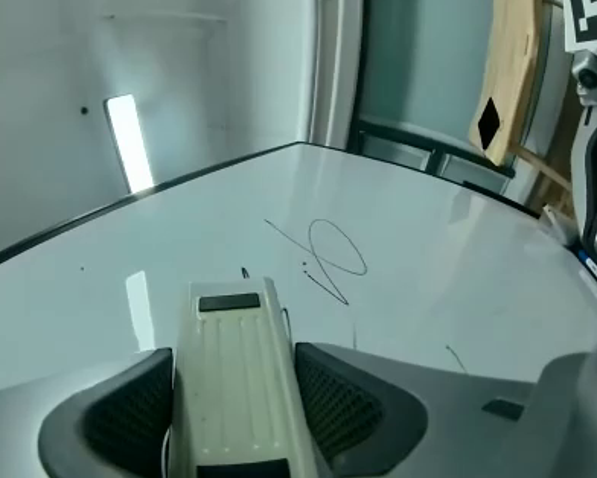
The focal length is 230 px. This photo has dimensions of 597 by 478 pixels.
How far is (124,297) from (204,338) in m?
0.09

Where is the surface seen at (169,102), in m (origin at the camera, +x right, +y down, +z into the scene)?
(-1.153, -1.349, 1.782)

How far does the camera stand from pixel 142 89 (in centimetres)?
148.2

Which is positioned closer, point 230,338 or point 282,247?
point 230,338

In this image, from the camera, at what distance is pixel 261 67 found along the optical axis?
5.997 feet

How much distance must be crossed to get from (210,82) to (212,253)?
262.1 centimetres

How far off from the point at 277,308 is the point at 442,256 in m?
0.25

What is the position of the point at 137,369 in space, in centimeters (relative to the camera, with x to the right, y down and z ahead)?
(-4.9, 4.3, 5.5)

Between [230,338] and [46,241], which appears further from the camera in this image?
[46,241]

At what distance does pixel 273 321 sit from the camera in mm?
98

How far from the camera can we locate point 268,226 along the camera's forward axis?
0.25m

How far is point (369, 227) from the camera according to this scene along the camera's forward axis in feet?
0.99

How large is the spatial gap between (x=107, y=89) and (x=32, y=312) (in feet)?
6.96

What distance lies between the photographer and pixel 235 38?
175.8 cm

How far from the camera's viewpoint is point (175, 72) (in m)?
1.68

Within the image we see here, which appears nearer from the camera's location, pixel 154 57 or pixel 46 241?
pixel 46 241

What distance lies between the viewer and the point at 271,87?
74.48 inches

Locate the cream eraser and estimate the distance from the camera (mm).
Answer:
[233, 402], 69 mm
